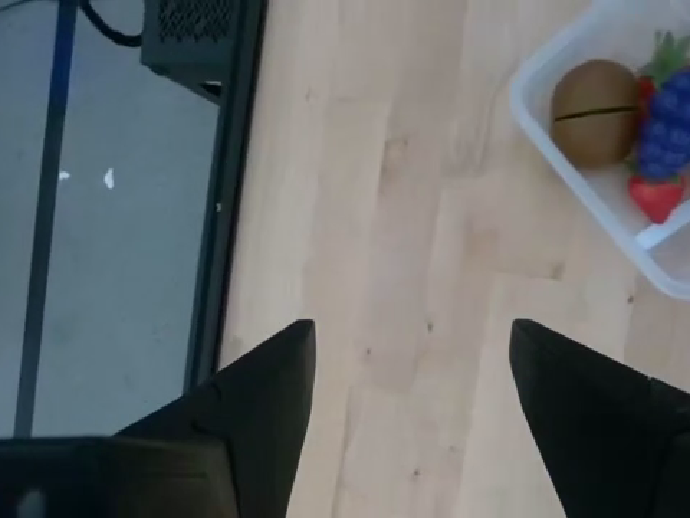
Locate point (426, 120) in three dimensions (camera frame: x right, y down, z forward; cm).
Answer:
(6.0, -10.3, 34.2)

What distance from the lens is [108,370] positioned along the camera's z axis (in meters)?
1.442

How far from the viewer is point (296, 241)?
37.2 cm

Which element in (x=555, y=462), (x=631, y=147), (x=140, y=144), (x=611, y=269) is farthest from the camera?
(x=140, y=144)

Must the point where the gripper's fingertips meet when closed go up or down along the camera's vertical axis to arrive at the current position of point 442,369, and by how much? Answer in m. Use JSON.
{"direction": "down", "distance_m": 0.061}

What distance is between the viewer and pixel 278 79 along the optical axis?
0.375m

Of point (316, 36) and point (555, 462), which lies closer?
point (555, 462)

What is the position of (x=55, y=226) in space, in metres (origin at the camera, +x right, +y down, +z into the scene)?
(-0.896, -0.100, 1.492)

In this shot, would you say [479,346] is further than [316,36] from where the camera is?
No

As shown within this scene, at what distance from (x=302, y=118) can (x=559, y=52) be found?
0.191 meters

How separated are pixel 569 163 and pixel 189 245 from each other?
47.50 inches

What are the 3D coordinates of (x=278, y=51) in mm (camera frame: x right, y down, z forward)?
(-53, -166, 376)

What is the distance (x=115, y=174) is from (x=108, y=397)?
2.203 ft

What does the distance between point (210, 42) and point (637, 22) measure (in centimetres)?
59.8

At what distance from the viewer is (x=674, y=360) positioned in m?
0.293

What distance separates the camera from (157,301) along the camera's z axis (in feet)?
4.532

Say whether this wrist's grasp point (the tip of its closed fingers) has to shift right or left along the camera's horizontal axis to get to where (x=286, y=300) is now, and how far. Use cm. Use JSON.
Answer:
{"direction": "left", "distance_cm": 6.3}

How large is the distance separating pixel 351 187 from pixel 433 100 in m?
0.089

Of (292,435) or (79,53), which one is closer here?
(292,435)

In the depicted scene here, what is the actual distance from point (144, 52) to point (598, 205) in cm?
71.8

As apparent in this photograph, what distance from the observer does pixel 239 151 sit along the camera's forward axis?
0.380m

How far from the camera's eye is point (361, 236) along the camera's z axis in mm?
356

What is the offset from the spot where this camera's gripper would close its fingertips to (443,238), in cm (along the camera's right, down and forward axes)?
(5.5, -3.5, 23.0)

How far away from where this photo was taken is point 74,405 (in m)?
1.486

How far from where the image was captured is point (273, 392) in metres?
0.074

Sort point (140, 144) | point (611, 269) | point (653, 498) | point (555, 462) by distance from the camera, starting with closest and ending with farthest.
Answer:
point (653, 498), point (555, 462), point (611, 269), point (140, 144)

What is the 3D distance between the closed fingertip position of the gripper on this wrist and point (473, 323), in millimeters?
238
